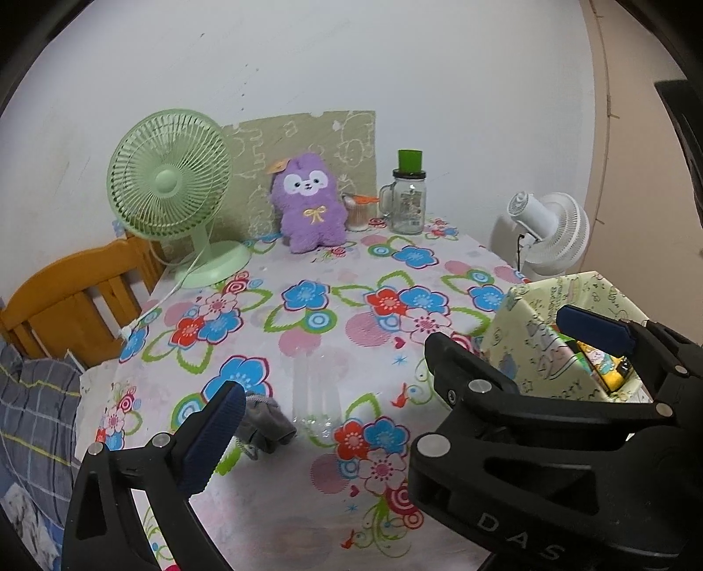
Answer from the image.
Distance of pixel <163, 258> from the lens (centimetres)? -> 54.3
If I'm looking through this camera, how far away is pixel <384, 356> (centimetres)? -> 30.3
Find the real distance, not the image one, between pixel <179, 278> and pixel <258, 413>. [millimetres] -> 394
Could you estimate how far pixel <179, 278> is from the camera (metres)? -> 0.453
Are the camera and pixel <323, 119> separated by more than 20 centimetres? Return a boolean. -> True
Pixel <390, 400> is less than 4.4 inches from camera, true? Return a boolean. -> False
